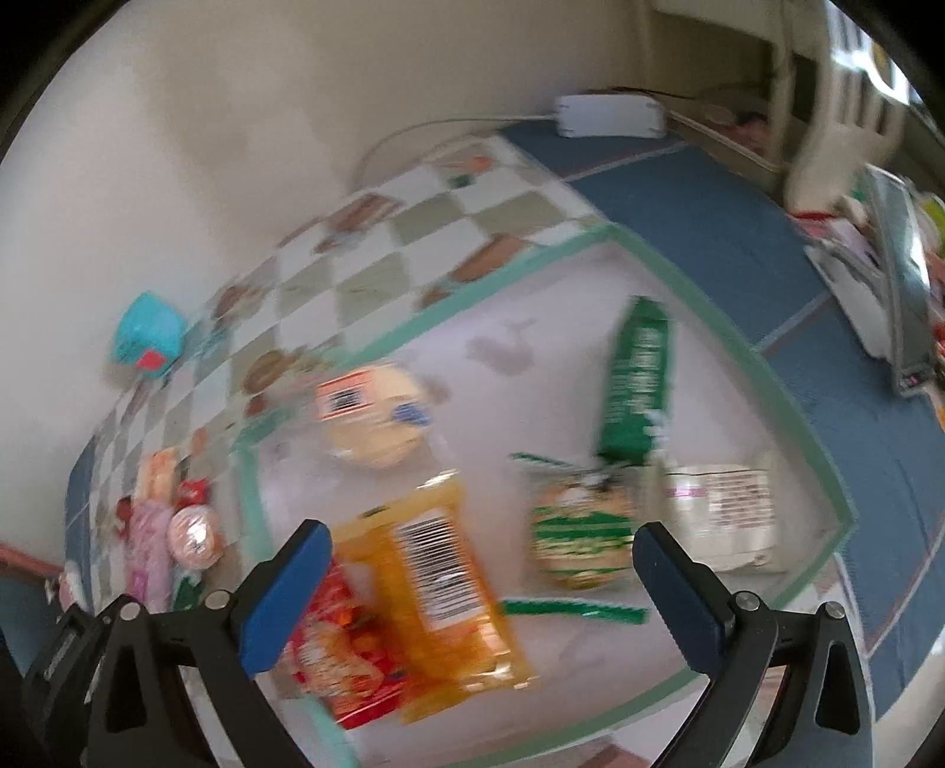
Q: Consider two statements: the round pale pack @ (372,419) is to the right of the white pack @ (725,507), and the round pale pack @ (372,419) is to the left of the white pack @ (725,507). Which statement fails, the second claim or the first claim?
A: the first claim
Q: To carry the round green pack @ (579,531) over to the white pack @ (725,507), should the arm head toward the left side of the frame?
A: no
